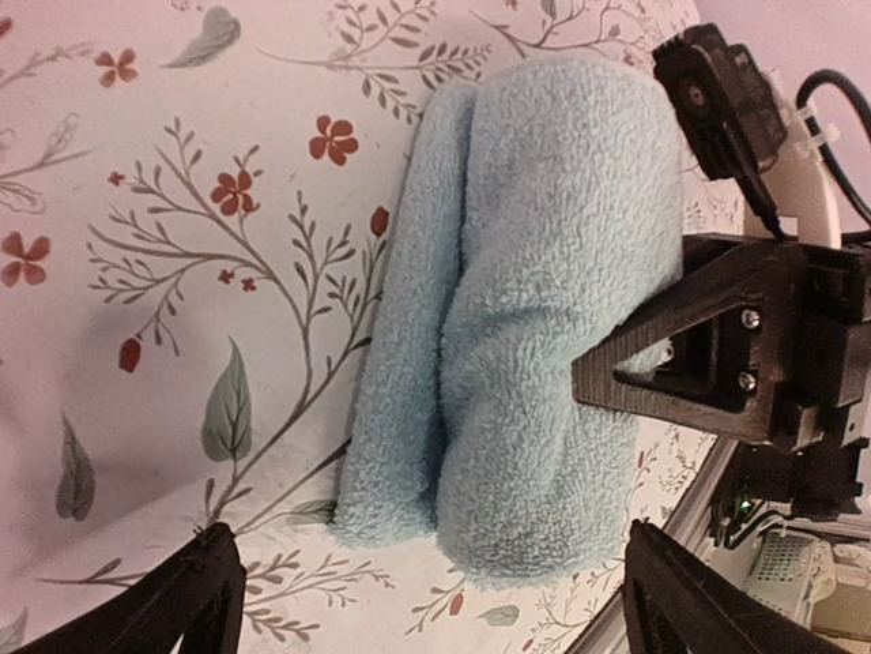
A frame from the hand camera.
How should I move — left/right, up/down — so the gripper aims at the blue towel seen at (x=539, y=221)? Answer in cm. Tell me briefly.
It needs 2.8 cm right and 6.0 cm up.
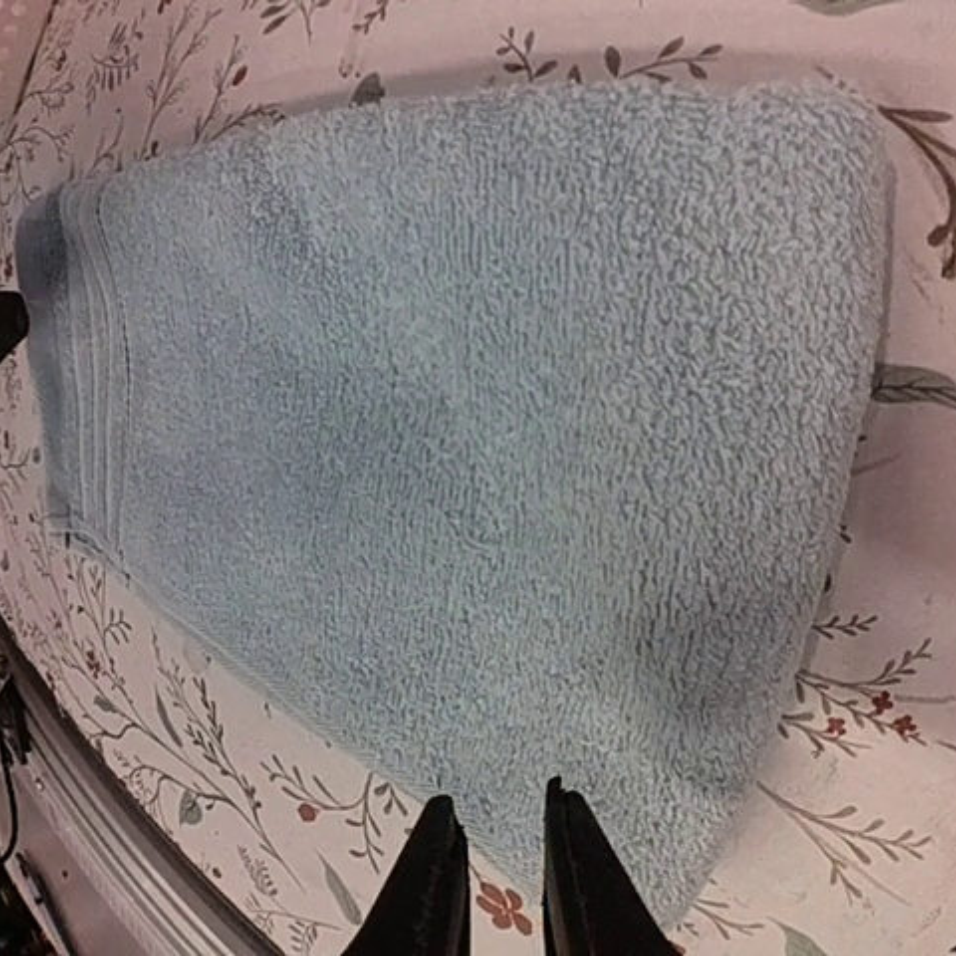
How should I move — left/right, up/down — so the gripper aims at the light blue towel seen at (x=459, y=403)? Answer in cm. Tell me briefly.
It needs 0.8 cm left and 4.4 cm up.
